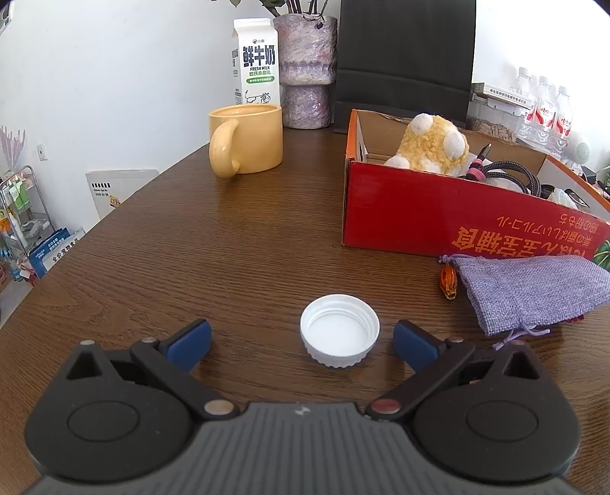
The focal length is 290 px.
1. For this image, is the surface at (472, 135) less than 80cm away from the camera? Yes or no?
Yes
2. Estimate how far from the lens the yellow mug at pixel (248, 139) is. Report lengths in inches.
12.3in, roughly.
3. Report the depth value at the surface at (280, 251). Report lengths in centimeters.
22.0cm, roughly.
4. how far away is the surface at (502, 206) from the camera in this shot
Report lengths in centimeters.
I'd estimate 16.9cm.
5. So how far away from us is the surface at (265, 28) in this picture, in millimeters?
Estimated at 391mm.
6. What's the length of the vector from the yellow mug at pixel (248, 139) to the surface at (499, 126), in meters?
Approximately 0.472m.
